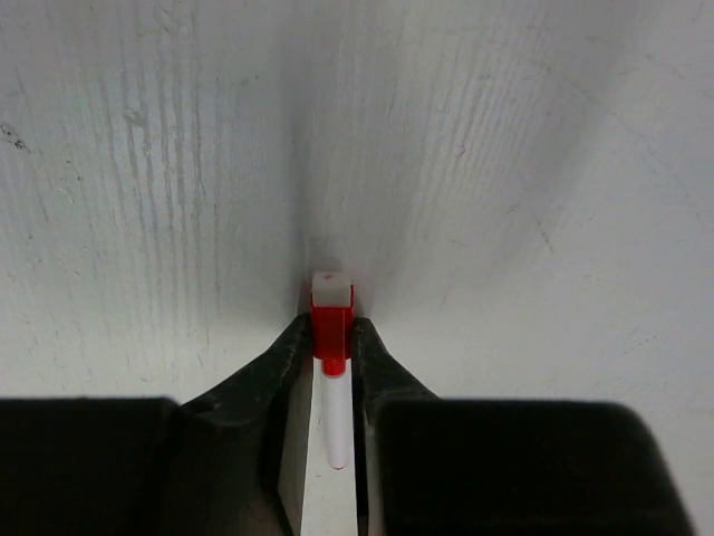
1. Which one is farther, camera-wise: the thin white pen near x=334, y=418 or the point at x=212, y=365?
The thin white pen near x=334, y=418.
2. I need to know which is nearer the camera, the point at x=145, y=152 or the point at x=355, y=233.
The point at x=145, y=152.
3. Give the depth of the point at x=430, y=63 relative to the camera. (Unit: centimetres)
10.0 centimeters.
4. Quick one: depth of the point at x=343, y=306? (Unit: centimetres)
13.9 centimeters.
